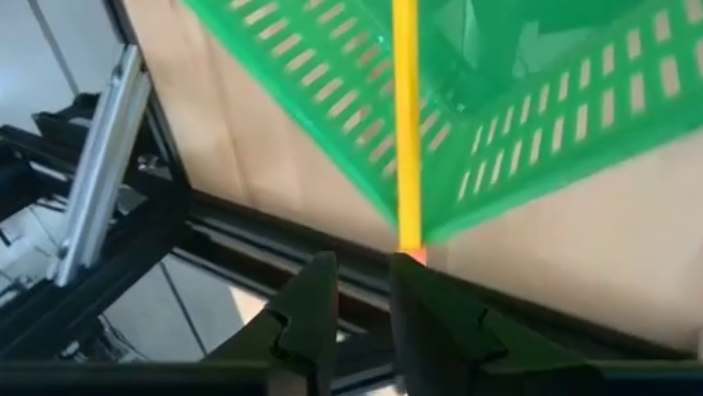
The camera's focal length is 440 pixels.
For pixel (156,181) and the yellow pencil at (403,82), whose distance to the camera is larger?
pixel (156,181)
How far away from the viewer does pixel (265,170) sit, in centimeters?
26.6 cm
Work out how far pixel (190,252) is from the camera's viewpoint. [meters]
0.324 m
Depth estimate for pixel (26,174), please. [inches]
16.4 in
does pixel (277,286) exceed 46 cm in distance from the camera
no
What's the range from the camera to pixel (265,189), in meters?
0.278 m
